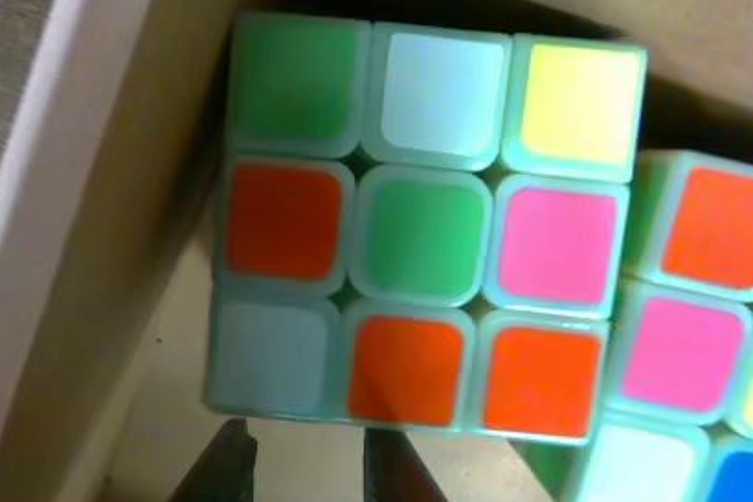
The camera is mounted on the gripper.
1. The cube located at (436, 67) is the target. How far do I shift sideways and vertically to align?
Just 2.0 cm to the right and 5.8 cm up.
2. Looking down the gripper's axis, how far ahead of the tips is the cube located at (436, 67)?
1.0 cm ahead.
